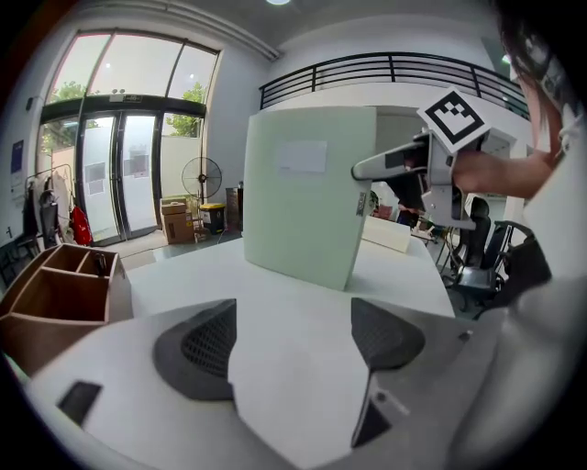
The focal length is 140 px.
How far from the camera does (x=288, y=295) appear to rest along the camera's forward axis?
22.3cm

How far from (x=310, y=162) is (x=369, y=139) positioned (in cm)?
9.8

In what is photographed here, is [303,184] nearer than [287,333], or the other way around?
[287,333]

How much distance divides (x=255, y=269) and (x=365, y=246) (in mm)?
365

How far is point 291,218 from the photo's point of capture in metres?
0.247

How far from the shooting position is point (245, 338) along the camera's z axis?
5.57 inches

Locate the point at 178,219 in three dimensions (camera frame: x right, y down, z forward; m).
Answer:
(-1.854, -0.193, 1.832)

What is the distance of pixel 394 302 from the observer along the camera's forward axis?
203 mm

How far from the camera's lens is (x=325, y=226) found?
225 millimetres

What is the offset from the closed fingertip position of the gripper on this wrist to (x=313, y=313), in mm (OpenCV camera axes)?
(21, 69, 78)

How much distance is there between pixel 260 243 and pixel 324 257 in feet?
0.448

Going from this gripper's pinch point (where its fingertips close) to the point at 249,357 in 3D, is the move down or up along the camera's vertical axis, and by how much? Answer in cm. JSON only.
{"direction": "down", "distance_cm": 8.8}

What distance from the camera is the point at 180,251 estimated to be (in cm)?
165.1

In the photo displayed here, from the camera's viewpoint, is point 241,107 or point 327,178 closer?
point 327,178

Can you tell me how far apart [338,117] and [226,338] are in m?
0.290

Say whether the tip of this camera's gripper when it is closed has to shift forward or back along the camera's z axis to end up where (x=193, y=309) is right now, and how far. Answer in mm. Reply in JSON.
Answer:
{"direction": "back", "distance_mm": 43}

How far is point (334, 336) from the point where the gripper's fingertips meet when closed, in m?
0.104

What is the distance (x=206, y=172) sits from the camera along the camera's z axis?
2449mm

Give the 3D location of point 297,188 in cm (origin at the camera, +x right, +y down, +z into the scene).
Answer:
(0.6, -7.4, 23.0)

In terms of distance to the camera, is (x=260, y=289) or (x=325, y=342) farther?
(x=260, y=289)

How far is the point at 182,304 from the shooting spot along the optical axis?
169 mm

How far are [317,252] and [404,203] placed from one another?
17.3cm

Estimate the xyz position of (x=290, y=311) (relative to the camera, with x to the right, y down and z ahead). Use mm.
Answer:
(-5, 120, 190)

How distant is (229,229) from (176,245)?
1.064m

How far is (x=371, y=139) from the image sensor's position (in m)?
0.167

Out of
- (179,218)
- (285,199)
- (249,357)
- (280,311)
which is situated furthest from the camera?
(179,218)

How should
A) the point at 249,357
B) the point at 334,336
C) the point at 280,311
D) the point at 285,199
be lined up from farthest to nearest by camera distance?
the point at 285,199 > the point at 280,311 > the point at 334,336 > the point at 249,357
